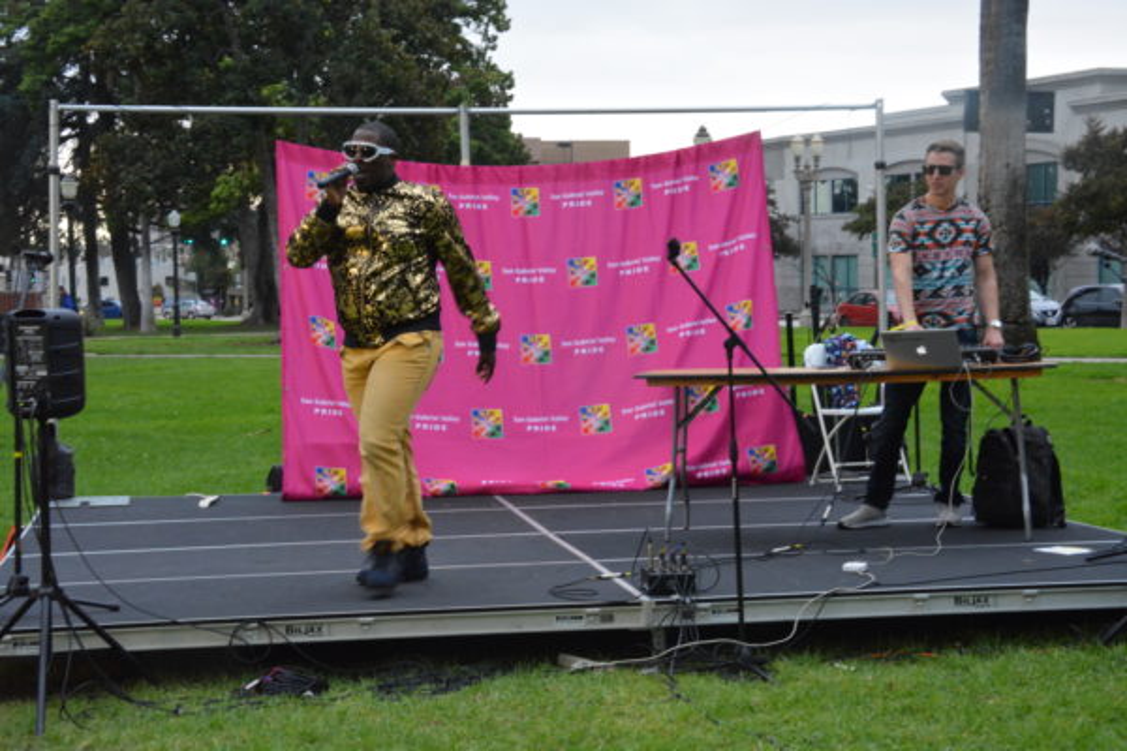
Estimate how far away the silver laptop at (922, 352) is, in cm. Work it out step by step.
Endpoints: (882, 349), (961, 349)
Physical size ≈ 37.7 cm
Size in pixels = 961 - 882 = 79 px
Focal length ≈ 1400 px
Depth = focal length × physical size / size in pixels = 1400 × 37.7 / 79 = 668.1 cm
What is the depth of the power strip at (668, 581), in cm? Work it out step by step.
Endpoints: (642, 583), (696, 584)
Physical size ≈ 22.2 cm
Size in pixels = √((696 - 642)² + (584 - 583)²) = 54 px
Depth = focal length × physical size / size in pixels = 1400 × 22.2 / 54 = 575.6 cm
